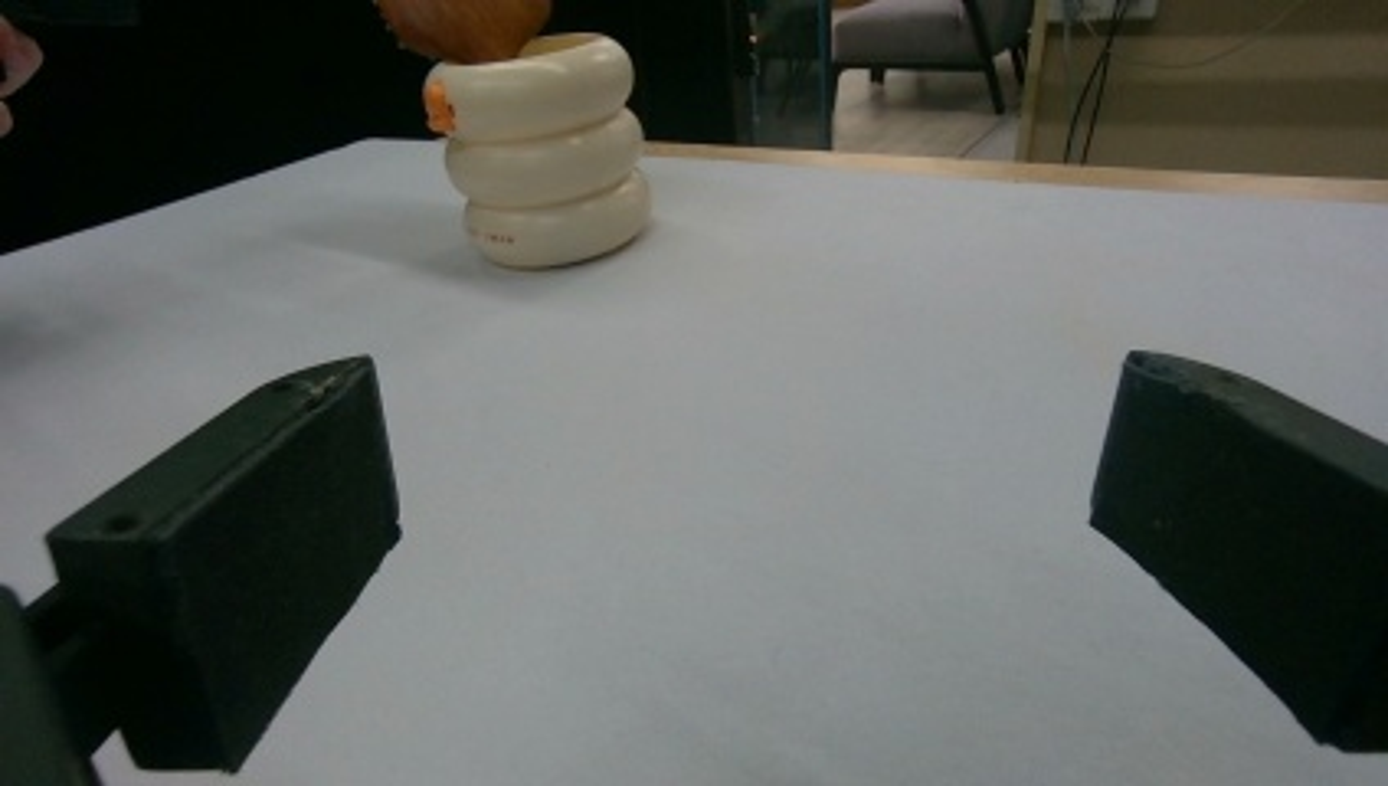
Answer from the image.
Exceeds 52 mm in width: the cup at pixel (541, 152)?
yes
